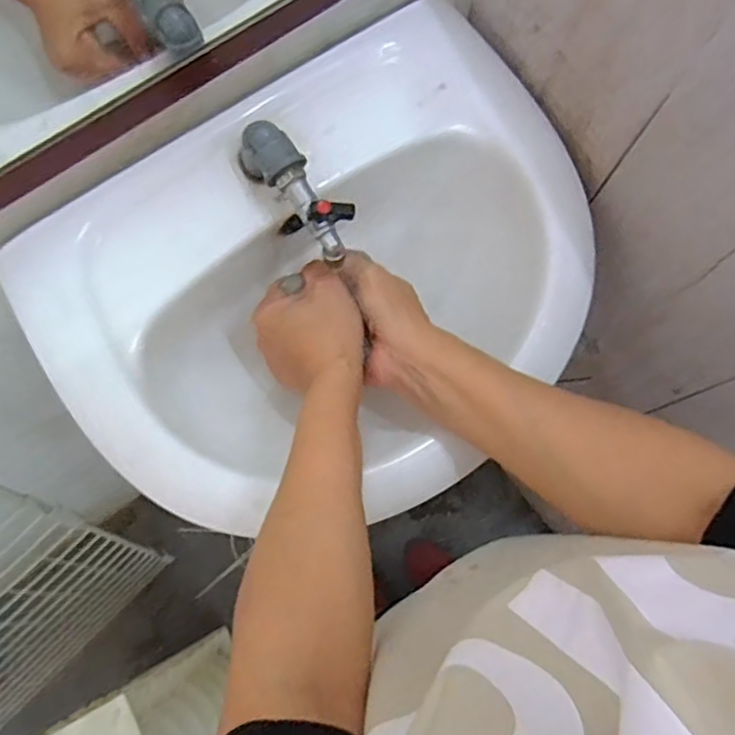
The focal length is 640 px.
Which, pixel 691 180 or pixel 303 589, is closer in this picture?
pixel 303 589

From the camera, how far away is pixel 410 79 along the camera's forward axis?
511mm

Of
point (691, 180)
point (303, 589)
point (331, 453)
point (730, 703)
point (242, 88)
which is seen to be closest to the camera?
point (730, 703)

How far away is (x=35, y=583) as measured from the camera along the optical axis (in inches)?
32.65

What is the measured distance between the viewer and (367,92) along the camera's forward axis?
0.51 metres

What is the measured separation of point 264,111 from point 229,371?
0.21 metres

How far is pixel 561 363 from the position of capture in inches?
20.46

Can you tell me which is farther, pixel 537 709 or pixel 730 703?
pixel 537 709

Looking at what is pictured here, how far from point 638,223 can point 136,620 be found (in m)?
1.22

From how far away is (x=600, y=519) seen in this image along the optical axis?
0.38 meters

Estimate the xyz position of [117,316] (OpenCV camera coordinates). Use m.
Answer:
(-0.182, -0.037, 0.466)

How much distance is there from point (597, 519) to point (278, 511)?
0.19m

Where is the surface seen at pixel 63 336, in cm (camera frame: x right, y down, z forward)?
(-21.6, -2.2, 45.7)

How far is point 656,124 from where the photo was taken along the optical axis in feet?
1.48

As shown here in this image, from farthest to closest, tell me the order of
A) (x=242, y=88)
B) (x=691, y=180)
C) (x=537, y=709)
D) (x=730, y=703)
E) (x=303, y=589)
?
1. (x=242, y=88)
2. (x=691, y=180)
3. (x=303, y=589)
4. (x=537, y=709)
5. (x=730, y=703)

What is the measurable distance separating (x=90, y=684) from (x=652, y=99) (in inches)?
54.94

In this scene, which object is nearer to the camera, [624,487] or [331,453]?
[624,487]

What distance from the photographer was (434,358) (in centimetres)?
45.3

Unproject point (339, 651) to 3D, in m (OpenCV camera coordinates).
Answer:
(-0.014, 0.141, 0.318)

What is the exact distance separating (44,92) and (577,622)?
25.11 inches

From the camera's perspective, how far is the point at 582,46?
18.53 inches

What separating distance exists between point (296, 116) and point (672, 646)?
442 mm

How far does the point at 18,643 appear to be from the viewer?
0.96 metres
